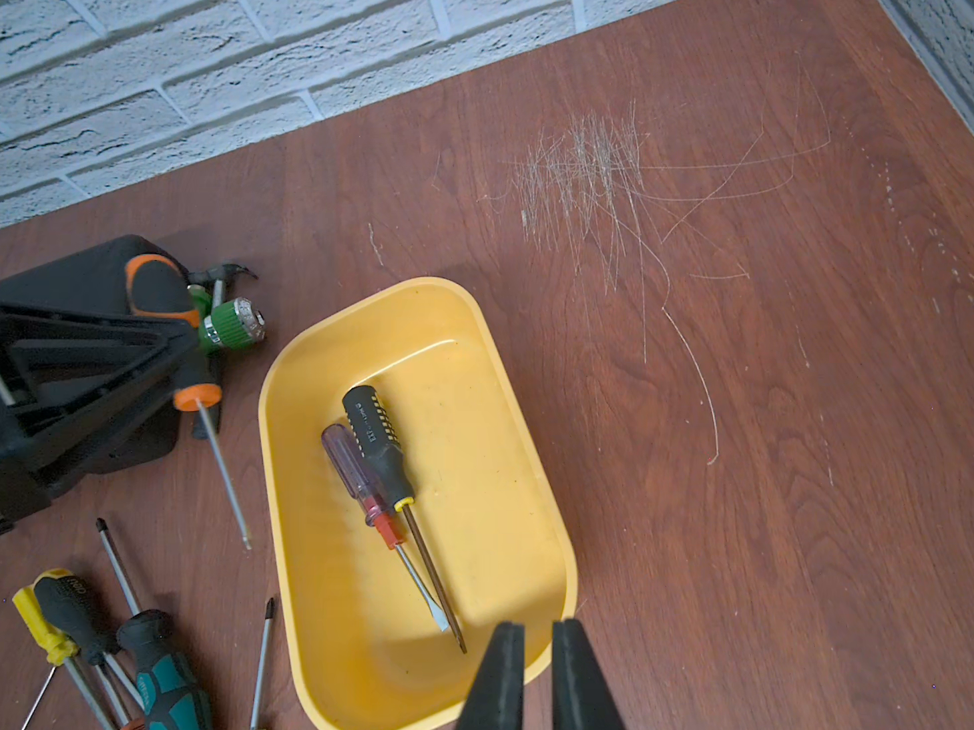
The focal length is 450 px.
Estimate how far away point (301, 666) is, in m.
0.24
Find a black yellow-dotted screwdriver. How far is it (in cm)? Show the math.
Pixel: (368, 418)
Edge pixels: (354, 387), (467, 649)
Size in pixels = sqrt((467 - 354)^2 + (649 - 387)^2) = 285 px
Real size: about 18.6 cm
Distance from the camera = focal length * real size / size in pixels = 450 * 18.6 / 285 = 29.4 cm
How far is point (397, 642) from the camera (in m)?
0.29
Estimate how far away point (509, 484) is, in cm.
31.4
